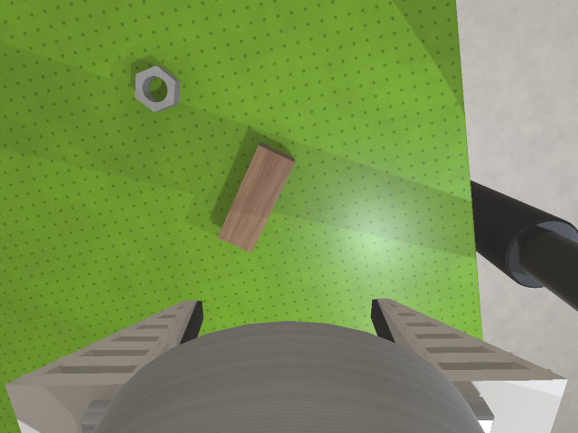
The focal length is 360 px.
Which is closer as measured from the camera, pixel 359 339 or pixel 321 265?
pixel 359 339

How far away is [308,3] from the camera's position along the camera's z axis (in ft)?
1.172

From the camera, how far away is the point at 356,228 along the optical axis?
431mm

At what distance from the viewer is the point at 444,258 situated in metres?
0.444

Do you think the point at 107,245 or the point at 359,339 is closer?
the point at 359,339

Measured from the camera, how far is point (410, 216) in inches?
16.82

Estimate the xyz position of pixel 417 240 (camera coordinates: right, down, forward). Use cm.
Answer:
(15.5, 2.9, 43.6)

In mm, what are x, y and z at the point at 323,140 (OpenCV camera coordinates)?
(38, -84, 398)

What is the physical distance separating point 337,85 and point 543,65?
3.726 feet

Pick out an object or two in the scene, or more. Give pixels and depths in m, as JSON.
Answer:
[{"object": "nut", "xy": [145, 93], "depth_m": 0.367}, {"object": "block", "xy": [256, 197], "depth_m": 0.387}]

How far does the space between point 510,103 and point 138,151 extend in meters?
1.228

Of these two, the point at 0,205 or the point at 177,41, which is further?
the point at 0,205

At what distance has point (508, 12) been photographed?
1104 mm

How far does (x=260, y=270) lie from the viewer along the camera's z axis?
1.461ft

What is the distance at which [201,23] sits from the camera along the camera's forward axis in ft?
1.185

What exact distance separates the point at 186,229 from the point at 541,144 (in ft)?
4.240

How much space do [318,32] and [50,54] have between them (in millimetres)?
273

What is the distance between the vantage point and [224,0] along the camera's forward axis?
35.5 cm
